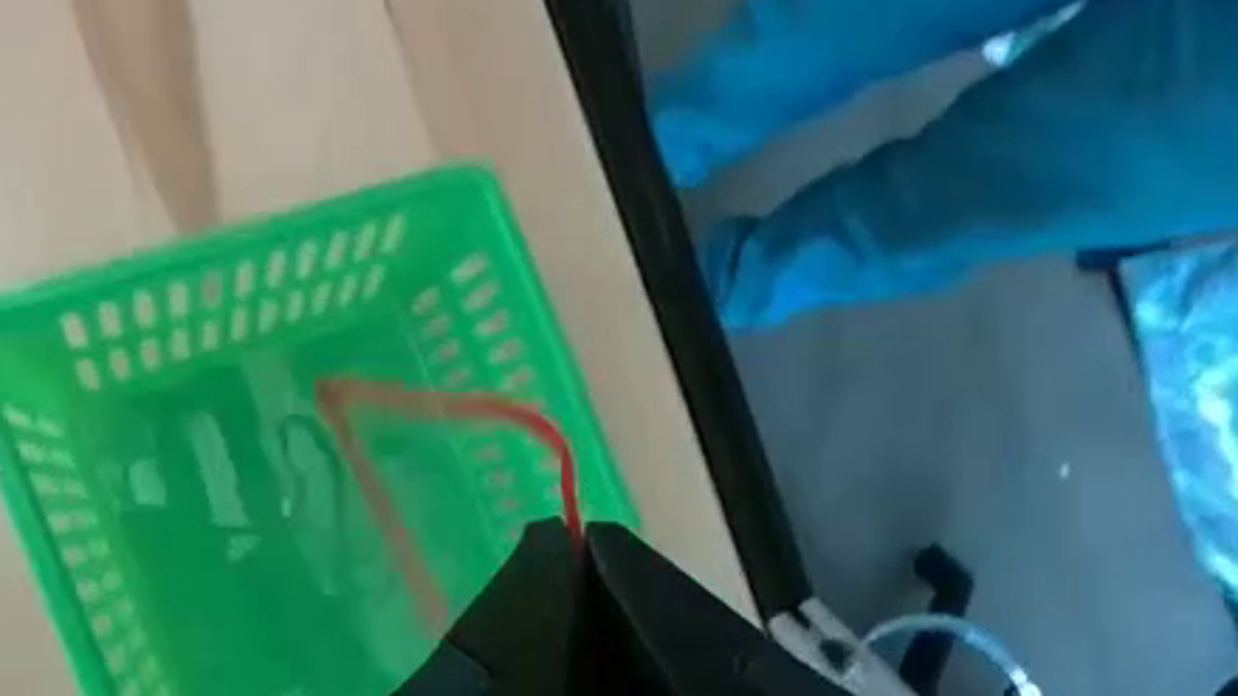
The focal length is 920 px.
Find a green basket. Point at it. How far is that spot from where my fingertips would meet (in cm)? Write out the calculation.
Where the fingertips would meet: at (584, 570), depth ≈ 11.0 cm
Green basket: at (255, 505), depth ≈ 22.6 cm
Forward = object depth - fingertip depth = 22.6 - 11.0 = 11.6 cm
Right of the fingertips ≈ -7.0 cm
Down from the fingertips ≈ 0.4 cm
Distance = sqrt(forward^2 + right^2 + down^2) = sqrt(11.6^2 + (-7.0)^2 + 0.4^2) = 13.6 cm
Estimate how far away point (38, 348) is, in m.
0.179
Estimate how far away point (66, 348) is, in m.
0.185
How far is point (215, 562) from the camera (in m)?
0.220
